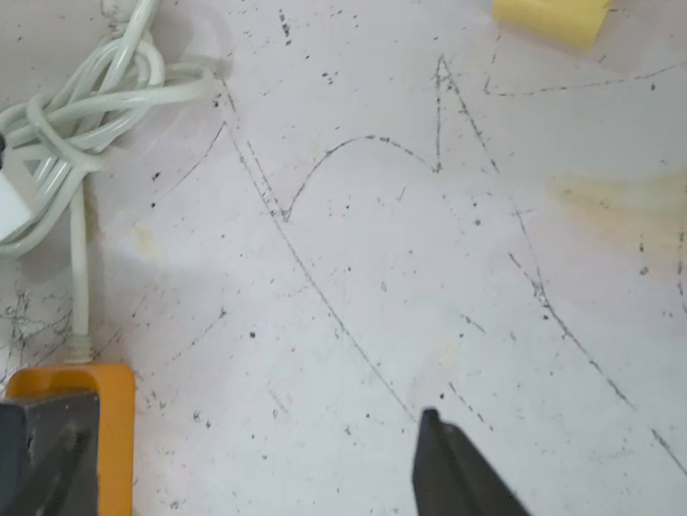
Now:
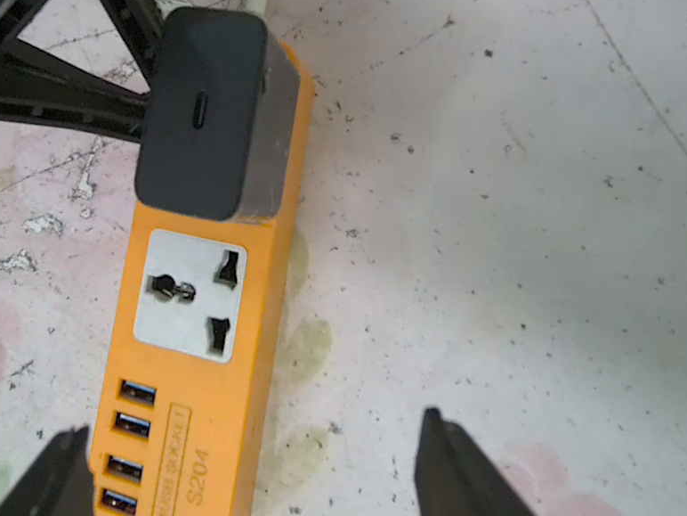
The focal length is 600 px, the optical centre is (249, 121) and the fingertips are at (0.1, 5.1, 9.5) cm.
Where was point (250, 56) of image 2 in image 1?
[14, 436]
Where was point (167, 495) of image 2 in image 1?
out of view
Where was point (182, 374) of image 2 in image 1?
out of view
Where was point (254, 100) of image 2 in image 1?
[20, 471]
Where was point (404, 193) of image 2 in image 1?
[207, 464]
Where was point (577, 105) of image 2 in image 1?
[317, 369]
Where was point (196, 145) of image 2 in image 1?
out of view
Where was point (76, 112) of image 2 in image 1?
out of view
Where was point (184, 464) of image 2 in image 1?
out of view
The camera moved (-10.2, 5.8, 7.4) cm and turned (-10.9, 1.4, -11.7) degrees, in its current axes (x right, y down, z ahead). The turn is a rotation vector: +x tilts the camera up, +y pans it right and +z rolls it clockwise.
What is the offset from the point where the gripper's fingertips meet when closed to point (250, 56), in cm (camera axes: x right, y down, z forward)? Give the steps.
Match in image 1: (14, 436)
Lens distortion: small
With the camera's turn undone = (14, 436) rotated by (10.9, -1.4, 11.7) degrees = (-31, 255)
Disparity in x = -31 - 250 = -281 px
Pixels from centre = -31 - 249 = -280 px
Depth = (focal length · move right - pixels from centre · move ahead) / disparity = (600 · (-10.2) - (-280) · 7.4) / (-281) = (-6120 - (-2072)) / (-281) = -4048 / (-281) = 14.4 cm
Right of the camera ≈ 0.0 cm
Down from the camera ≈ -1.4 cm
Offset = (right, down, depth) - fingertips = (0.0, -1.4, 14.4) - (0.1, 5.1, 9.5) = (-0.1, -6.5, 4.9) cm
Would closing now pinch that exact spot? no
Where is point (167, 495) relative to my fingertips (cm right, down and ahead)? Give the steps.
Match in image 1: out of view, so can't triangulate
Depth ≈ 18.5 cm
Right of the camera ≈ -2.5 cm
Down from the camera ≈ 10.8 cm
Offset = (right, down, depth) - fingertips = (-2.5, 10.8, 18.5) - (0.1, 5.1, 9.5) = (-2.6, 5.7, 9.0) cm
Would closing now pinch that exact spot? no
